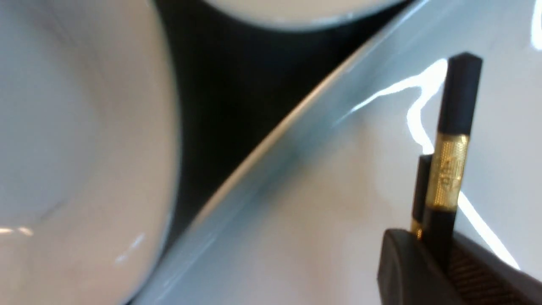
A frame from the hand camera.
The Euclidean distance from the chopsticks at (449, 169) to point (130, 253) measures 10 centimeters.
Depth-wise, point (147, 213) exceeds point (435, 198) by 3 centimeters.
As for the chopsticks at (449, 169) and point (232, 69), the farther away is point (232, 69).
